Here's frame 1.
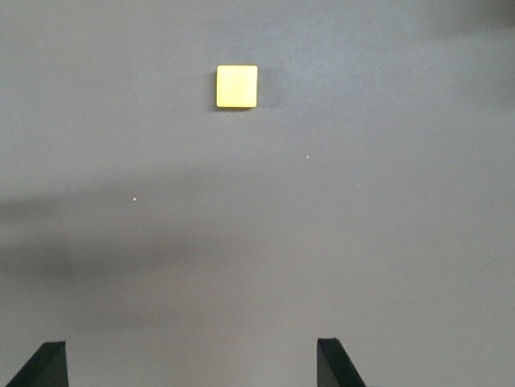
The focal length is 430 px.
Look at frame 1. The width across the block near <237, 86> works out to 53 mm.
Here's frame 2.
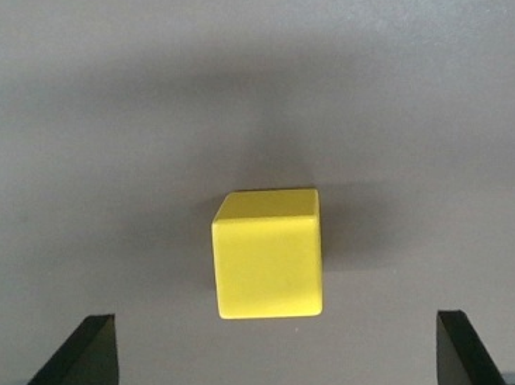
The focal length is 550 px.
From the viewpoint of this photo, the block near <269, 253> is 253 mm away.
